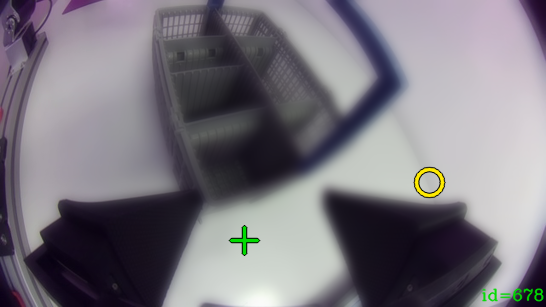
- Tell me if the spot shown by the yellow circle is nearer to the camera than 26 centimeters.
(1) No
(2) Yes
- (1)
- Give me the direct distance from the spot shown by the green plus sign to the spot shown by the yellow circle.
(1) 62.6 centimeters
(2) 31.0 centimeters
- (1)
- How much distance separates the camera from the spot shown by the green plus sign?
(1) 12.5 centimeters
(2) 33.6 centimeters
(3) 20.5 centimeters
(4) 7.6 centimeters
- (3)
